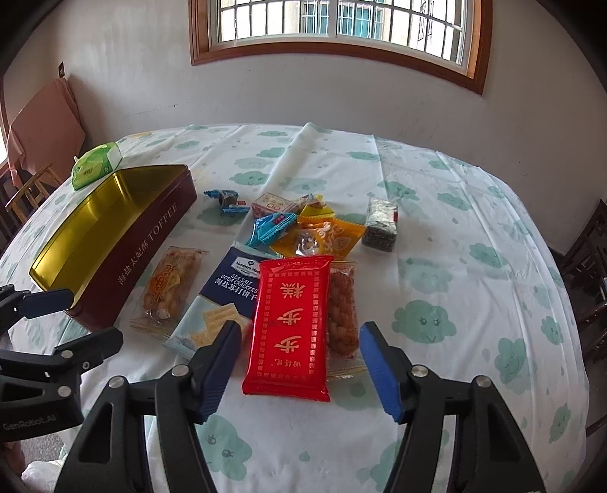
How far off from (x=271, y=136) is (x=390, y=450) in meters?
0.555

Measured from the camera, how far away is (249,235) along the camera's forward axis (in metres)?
0.252

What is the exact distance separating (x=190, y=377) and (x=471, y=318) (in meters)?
0.247

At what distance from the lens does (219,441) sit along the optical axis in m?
0.113

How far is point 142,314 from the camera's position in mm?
168

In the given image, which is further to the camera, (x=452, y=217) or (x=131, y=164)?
(x=131, y=164)

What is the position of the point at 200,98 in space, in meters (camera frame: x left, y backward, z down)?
(0.607, -1.102, -0.901)

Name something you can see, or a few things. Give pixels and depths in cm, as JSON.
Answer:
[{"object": "red snack packet", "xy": [290, 326], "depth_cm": 15.6}]

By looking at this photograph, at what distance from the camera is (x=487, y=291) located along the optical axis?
0.686 ft

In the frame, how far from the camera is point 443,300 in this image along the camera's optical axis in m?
0.202

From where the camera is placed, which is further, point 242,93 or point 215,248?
point 242,93

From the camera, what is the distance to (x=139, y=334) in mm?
165

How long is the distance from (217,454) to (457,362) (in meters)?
0.210

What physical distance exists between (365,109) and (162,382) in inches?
49.00

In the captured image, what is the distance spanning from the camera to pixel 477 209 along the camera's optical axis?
0.328 m

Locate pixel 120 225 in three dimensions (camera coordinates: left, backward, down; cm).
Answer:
(27.1, -26.9, -3.6)

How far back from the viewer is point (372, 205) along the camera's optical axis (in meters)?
0.257

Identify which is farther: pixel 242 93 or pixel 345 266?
pixel 242 93
